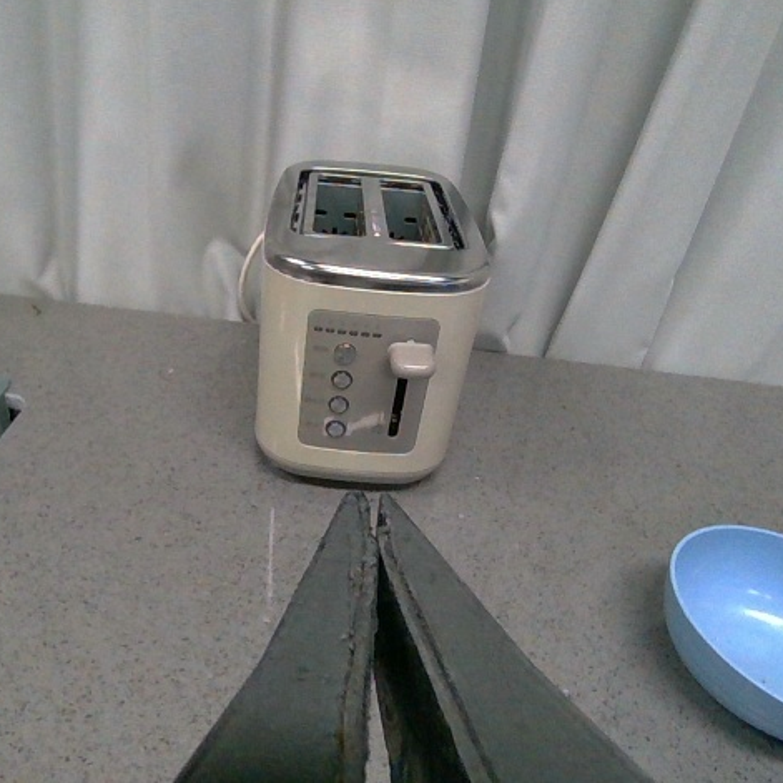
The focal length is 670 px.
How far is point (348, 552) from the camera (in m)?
0.08
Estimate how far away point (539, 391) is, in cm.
64.9
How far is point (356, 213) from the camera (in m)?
0.52
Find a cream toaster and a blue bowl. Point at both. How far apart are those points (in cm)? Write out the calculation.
Cream toaster: at (376, 260), depth ≈ 41.8 cm
Blue bowl: at (747, 599), depth ≈ 42.1 cm
Gap across the image ≈ 32.2 cm
Depth gap = 42.1 − 41.8 = 0.3 cm
Distance = √(gap across the image² + depth gap²) = √(32.2² + 0.3²) = 32.2 cm
